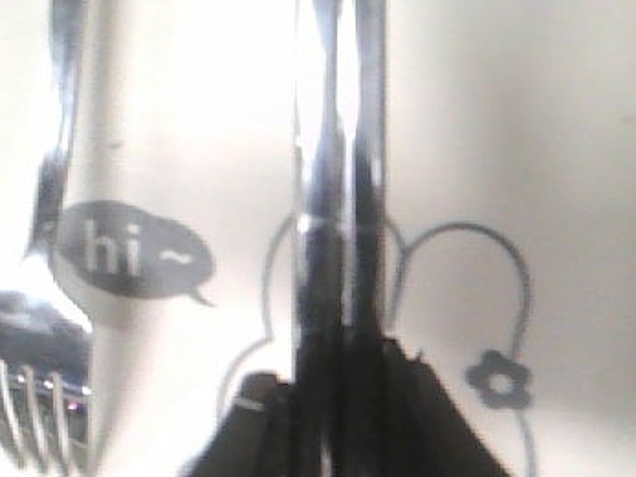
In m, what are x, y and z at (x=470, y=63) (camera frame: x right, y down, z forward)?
(0.026, -0.029, 0.150)

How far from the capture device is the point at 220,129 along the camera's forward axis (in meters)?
0.162

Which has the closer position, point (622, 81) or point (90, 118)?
point (622, 81)

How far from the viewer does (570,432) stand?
162 mm

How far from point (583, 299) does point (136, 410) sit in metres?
0.088

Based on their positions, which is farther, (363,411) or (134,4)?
(134,4)

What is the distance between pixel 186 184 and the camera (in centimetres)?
16.6

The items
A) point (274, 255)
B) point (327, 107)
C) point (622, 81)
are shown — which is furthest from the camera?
point (274, 255)

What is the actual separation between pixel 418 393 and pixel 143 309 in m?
0.083

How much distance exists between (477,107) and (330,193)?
0.177ft

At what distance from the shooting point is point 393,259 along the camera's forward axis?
16.1 centimetres

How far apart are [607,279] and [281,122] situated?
0.063m

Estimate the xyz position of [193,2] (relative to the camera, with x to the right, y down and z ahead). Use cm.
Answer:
(-2.2, -4.1, 15.7)

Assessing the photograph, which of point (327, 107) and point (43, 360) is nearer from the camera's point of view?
point (327, 107)

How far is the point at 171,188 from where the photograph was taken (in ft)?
0.547

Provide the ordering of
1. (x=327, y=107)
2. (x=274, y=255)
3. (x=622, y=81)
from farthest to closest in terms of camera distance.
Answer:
(x=274, y=255) > (x=622, y=81) > (x=327, y=107)

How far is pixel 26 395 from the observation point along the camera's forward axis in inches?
6.76

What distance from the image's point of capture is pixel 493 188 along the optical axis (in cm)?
15.4

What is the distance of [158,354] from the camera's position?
17.6 cm

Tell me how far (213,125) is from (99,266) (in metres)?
0.036

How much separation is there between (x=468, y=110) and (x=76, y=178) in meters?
0.074

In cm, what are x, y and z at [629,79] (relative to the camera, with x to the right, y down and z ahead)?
(5.1, -2.6, 14.6)

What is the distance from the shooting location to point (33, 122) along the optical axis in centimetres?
16.9
